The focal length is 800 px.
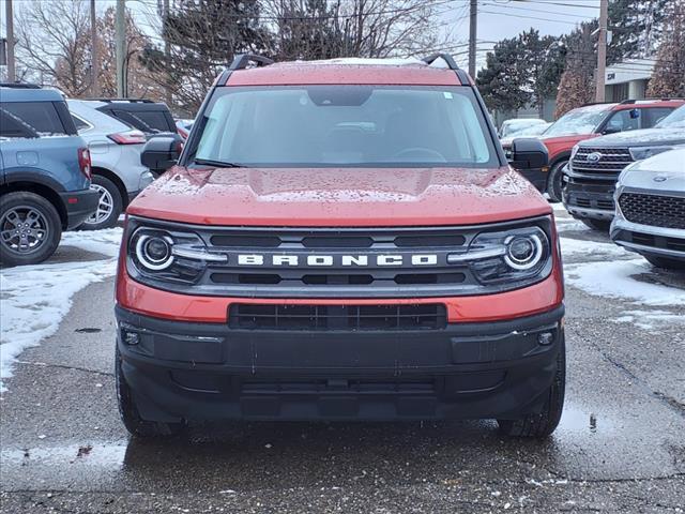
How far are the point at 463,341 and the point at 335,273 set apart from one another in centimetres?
55

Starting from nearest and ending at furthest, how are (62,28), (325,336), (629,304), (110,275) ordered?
1. (325,336)
2. (629,304)
3. (110,275)
4. (62,28)

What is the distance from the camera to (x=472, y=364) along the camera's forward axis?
3.05 m

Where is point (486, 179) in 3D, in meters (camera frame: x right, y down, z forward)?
(0.67, -0.36, 3.72)

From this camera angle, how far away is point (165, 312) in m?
3.11

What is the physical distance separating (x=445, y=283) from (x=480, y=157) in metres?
1.35

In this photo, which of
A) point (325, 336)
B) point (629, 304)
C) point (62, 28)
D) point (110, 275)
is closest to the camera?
point (325, 336)

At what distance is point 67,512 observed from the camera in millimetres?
3227

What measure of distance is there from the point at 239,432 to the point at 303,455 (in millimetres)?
446

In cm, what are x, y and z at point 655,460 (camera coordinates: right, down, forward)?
(145, 94, 368)

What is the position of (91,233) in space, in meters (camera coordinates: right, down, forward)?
(-3.46, -0.32, 10.97)

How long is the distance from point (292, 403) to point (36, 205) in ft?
20.8

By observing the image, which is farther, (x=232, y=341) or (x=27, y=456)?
(x=27, y=456)

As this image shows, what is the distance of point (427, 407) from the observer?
320 cm

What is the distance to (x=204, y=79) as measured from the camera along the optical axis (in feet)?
85.3

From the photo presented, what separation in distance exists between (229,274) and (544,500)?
160 cm

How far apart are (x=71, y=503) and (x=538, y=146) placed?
3295mm

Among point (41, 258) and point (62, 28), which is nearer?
point (41, 258)

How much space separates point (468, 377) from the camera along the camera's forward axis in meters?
3.15

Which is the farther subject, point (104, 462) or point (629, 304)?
point (629, 304)

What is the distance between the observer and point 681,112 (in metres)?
10.4

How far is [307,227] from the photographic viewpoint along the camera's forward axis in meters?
3.08

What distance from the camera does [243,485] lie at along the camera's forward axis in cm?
347
